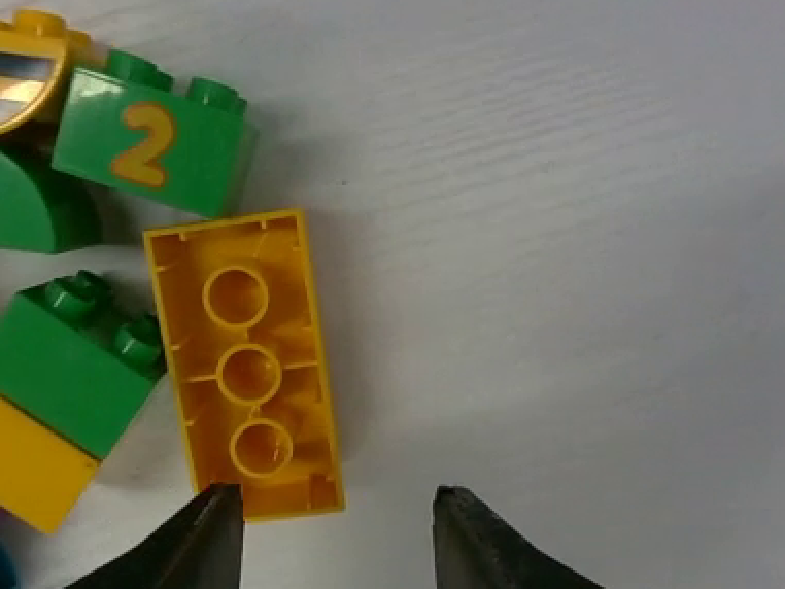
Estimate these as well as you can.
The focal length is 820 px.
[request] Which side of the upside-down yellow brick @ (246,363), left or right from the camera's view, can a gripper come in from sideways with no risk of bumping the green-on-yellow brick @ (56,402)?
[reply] right
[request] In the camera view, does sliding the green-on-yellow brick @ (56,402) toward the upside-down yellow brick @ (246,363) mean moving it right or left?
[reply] right
